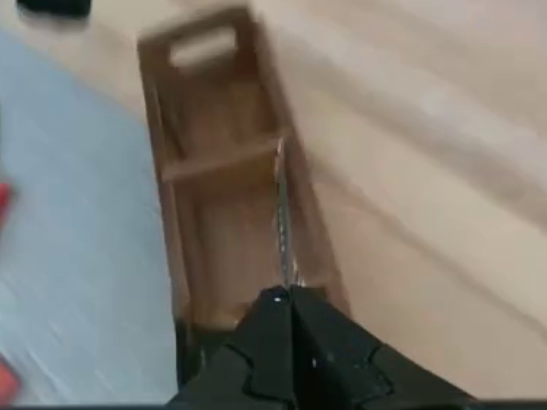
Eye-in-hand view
Prompt: depth of pixel (42, 42)
A rough figure will do. Reply in plain English.
Response: From where the picture was taken, pixel (42, 42) is about 37 cm away.

Prompt: Could you estimate how far pixel (210, 188) is from the camera? A rough figure will do. Reply in plain English.
Response: From the viewpoint of this photo, pixel (210, 188) is 26 cm away.

Prompt: How far are pixel (42, 42) and pixel (210, 188) from each other? A rough figure will do. Reply in plain English.
Response: The actual distance between pixel (42, 42) and pixel (210, 188) is close to 22 cm.

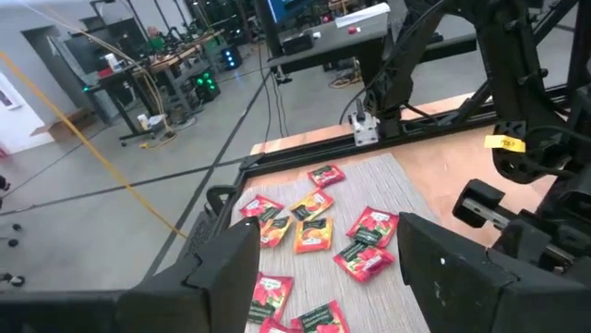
Prompt: depth of pixel (237, 149)
A rough figure will do. Reply in plain English.
Response: From where the picture was taken, pixel (237, 149) is about 300 cm away.

Prompt: Could you estimate how far pixel (249, 250) is from the camera? A rough figure will do. Reply in plain English.
Response: From the viewpoint of this photo, pixel (249, 250) is 9 cm away.

Prompt: How far are pixel (300, 157) and pixel (249, 250) from each other? A rough figure will do. Reply in plain English.
Response: The actual distance between pixel (300, 157) and pixel (249, 250) is close to 64 cm.

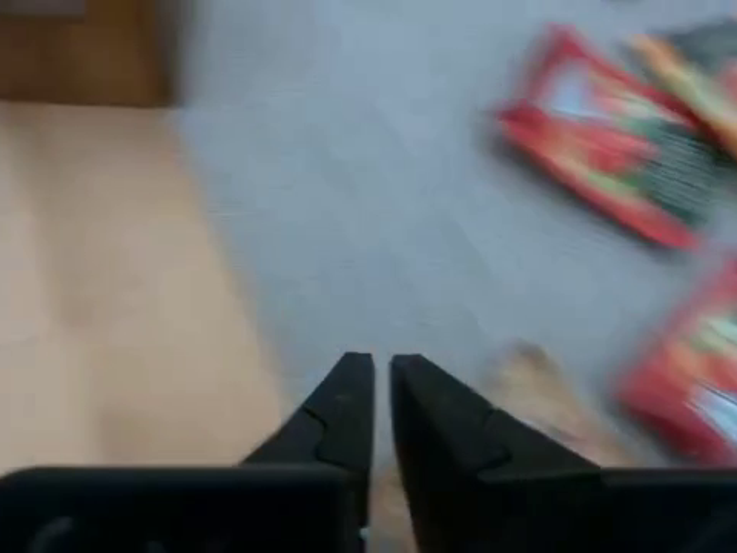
Prompt: depth of pixel (665, 234)
A rough figure will do. Reply in plain English.
Response: From where the picture was taken, pixel (665, 234) is about 16 cm away.

Prompt: Could you estimate how far pixel (513, 361) is from the camera? A rough figure will do. Reply in plain English.
Response: From the viewpoint of this photo, pixel (513, 361) is 14 cm away.

Prompt: How far are pixel (513, 361) and pixel (298, 182) from each other? A rough figure will do. Reply in plain English.
Response: The actual distance between pixel (513, 361) and pixel (298, 182) is close to 8 cm.

